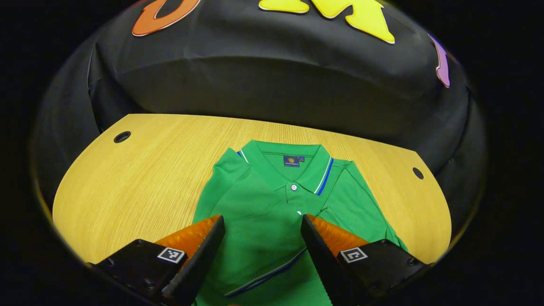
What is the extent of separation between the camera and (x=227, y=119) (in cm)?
36.1

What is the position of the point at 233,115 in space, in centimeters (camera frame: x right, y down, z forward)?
(-9.9, -11.1, 37.7)

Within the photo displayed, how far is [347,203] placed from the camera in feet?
0.624

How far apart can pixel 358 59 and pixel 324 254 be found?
386mm

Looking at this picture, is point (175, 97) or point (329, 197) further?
point (175, 97)

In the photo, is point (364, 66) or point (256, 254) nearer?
point (256, 254)

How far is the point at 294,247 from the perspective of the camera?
13.6cm

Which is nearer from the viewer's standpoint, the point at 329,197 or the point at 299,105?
the point at 329,197

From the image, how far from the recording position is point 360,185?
220 mm

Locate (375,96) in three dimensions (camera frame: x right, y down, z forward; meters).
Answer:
(0.263, -0.165, 0.295)

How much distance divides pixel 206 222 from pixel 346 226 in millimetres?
164

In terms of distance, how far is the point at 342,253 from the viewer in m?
0.065

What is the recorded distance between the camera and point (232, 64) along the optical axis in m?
0.276

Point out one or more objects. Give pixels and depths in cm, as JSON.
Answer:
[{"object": "green polo shirt", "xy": [266, 208], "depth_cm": 17.1}, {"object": "wooden table", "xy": [142, 174], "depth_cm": 18.2}]

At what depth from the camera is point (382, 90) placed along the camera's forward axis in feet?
0.913

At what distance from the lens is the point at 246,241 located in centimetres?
13.6

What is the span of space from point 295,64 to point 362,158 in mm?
267

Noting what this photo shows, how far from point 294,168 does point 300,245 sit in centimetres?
13.4
